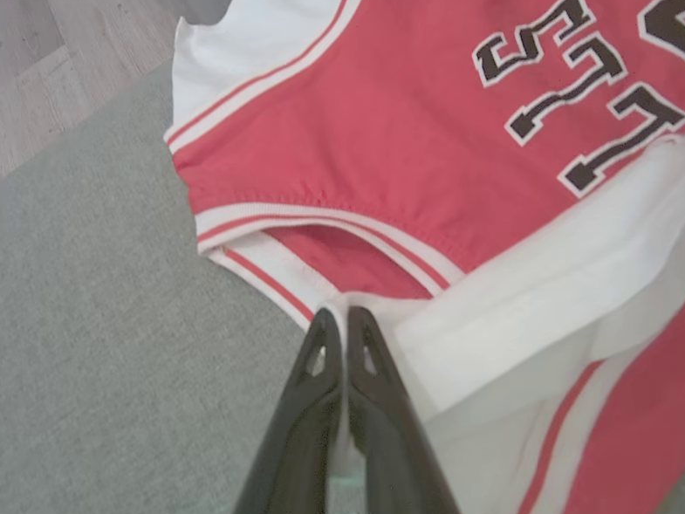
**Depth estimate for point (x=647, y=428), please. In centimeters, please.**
13.4cm.

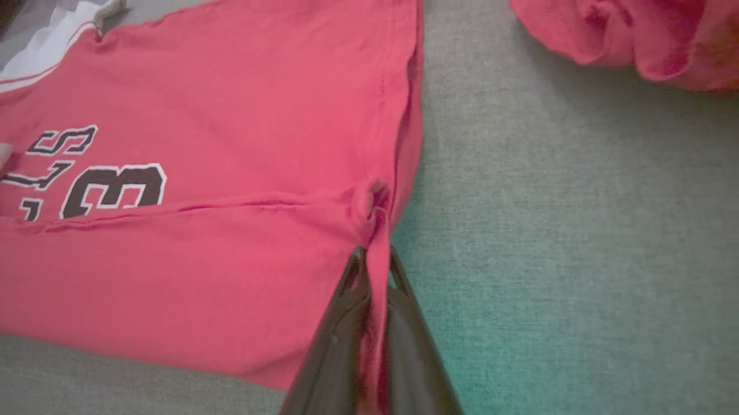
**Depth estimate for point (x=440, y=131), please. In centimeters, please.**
13.9cm.

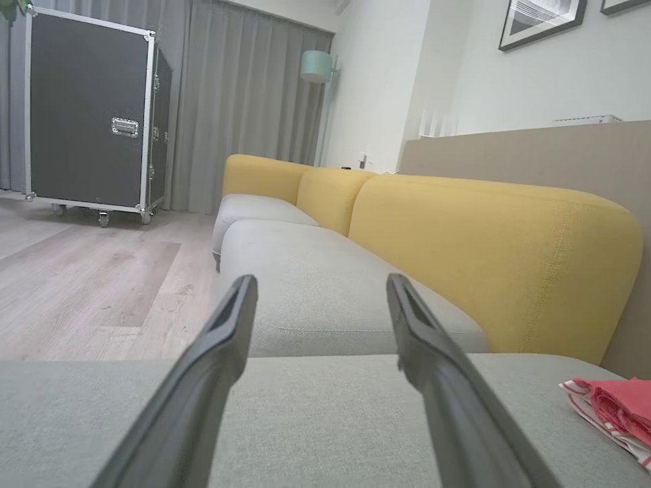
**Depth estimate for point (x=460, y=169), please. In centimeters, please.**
146.9cm.

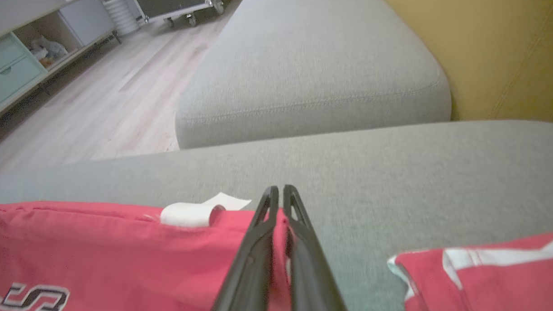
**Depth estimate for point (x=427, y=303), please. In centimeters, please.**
11.8cm.

